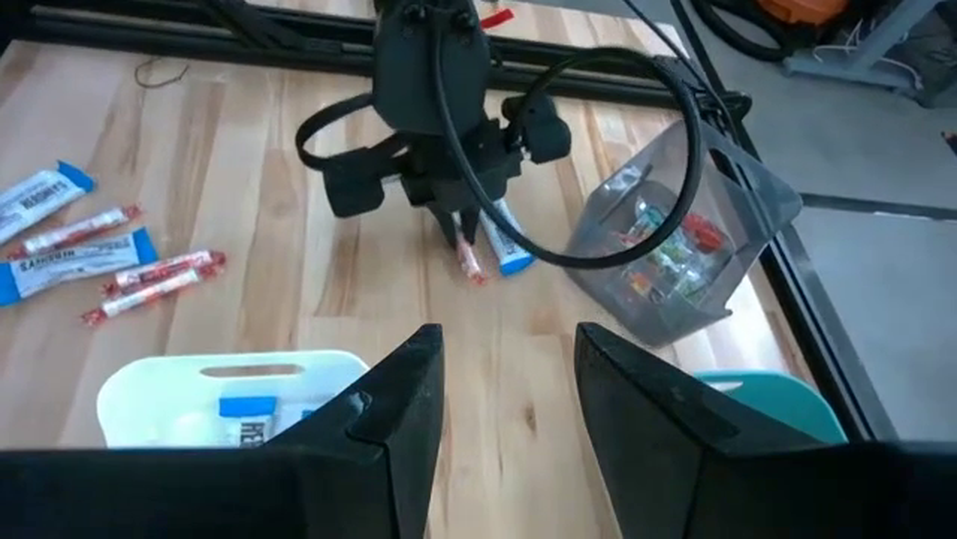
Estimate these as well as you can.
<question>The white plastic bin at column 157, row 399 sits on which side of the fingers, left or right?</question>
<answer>left</answer>
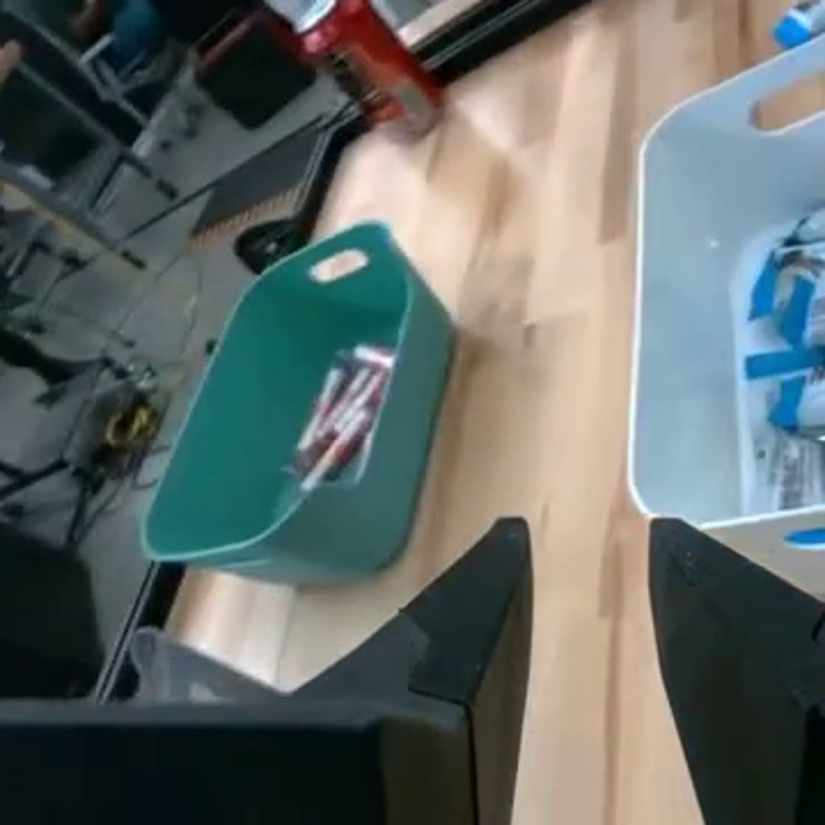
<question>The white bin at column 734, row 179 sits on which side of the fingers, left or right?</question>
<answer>right</answer>
